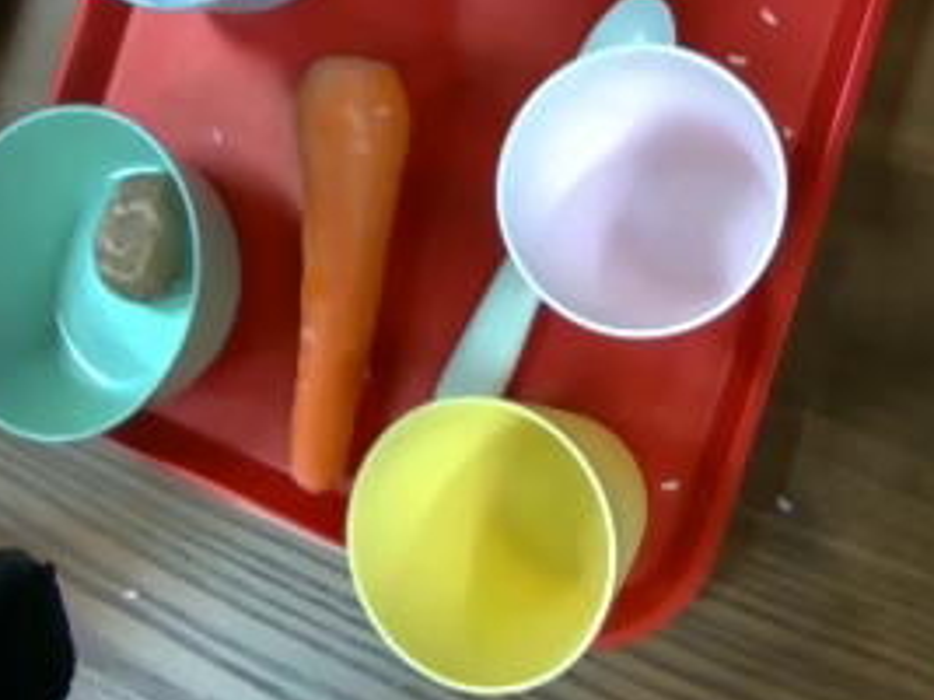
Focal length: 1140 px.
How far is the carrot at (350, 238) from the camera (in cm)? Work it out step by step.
Actual span ≈ 14.1 cm
Edges: (345, 467), (354, 61)
Span in pixels = √((354 - 345)² + (467 - 61)²) = 406 px
Depth = focal length × actual span / span in pixels = 1140 × 14.1 / 406 = 39.6 cm
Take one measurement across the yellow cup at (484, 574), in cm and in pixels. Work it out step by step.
Actual span ≈ 7.9 cm
Edges: (462, 686), (518, 408)
Span in pixels = √((518 - 462)² + (686 - 408)²) = 284 px
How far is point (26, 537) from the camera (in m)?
0.452
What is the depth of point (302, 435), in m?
0.391
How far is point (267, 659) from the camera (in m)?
0.410
